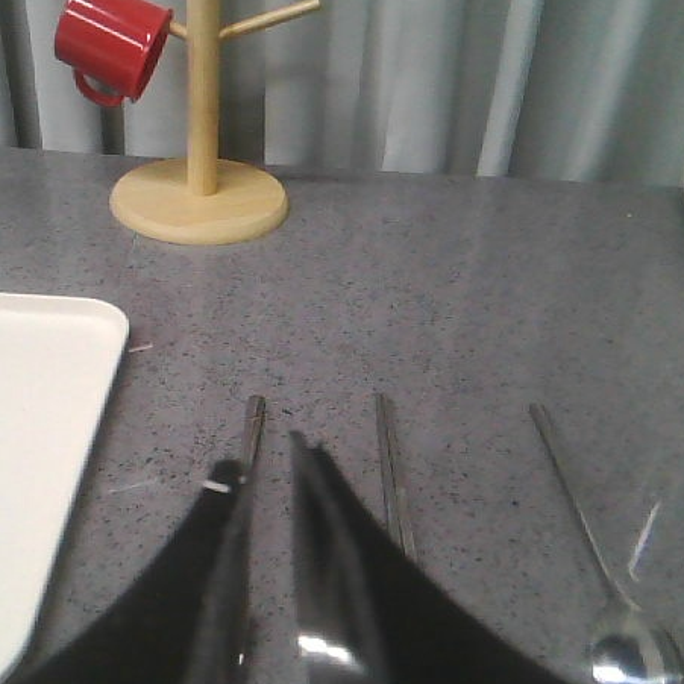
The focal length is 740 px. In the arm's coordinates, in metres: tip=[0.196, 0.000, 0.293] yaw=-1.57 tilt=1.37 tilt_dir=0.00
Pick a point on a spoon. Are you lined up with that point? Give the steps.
Spoon: at (634, 655)
Spot straight below the gripper: (280, 513)
Error right in the image ≈ 0.141 m
Error up in the image ≈ 0.099 m, after correcting for the viewing angle (in raw pixels, the point is below the landing spot)
Image right, in the arm's axes = (cos(yaw), sin(yaw)) = (cos(-1.57), sin(-1.57)) = (0.001, -1.000)
Image up, in the arm's axes = (-sin(yaw), cos(yaw)) = (1.000, 0.001)
Move = error right × image right + error up × image up = 0.141 × (0.001, -1.000) + 0.099 × (1.000, 0.001) = (0.099, -0.141) m
Goal = tip + move = (0.196, 0.000) + (0.099, -0.141) = (0.295, -0.141) m
Distance to move = √(0.099² + (-0.141)²) = 0.172 m
Lined up (within 0.02 m)? 0.172 ≥ 0.02, so no
